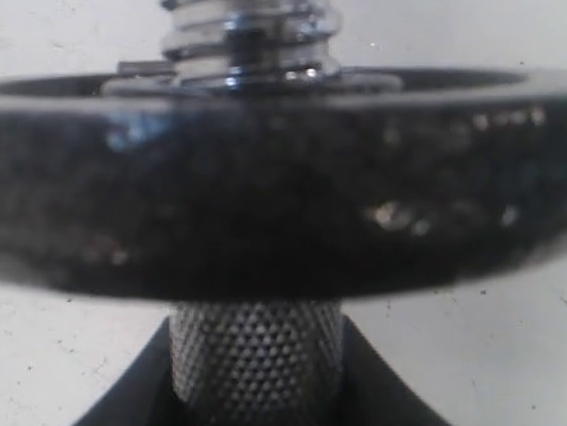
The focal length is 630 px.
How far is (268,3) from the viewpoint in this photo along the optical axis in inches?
3.01

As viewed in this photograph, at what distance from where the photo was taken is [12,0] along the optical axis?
17.6cm

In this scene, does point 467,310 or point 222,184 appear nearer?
point 222,184

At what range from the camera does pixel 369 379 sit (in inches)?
3.60

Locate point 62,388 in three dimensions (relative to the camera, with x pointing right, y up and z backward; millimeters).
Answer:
(-60, -47, -169)

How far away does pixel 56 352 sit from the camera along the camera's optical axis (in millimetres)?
170

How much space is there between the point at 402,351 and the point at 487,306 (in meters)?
0.024

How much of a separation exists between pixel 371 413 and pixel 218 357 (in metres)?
0.021

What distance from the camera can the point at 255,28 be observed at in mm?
77

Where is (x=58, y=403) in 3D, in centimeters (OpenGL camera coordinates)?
(-6.1, -5.1, -16.9)

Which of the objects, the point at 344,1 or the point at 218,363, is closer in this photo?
the point at 218,363

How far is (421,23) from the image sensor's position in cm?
16.8

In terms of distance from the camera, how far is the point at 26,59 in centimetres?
17.5

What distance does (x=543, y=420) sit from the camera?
161 millimetres

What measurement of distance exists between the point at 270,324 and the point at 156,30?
0.119m

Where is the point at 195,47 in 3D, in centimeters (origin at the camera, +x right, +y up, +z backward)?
(-1.1, 2.1, -8.0)

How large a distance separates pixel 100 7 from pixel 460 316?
12.8 cm

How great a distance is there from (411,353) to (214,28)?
11.2 centimetres

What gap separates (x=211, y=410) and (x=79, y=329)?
3.89 inches

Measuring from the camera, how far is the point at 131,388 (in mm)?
88

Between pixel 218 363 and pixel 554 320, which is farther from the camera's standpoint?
pixel 554 320
